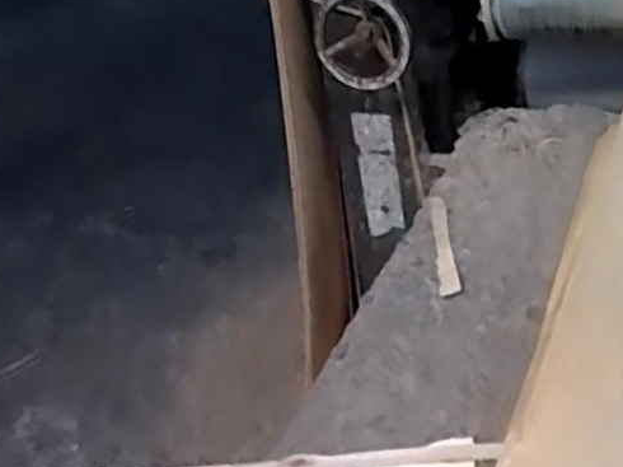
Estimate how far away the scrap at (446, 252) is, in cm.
112.0
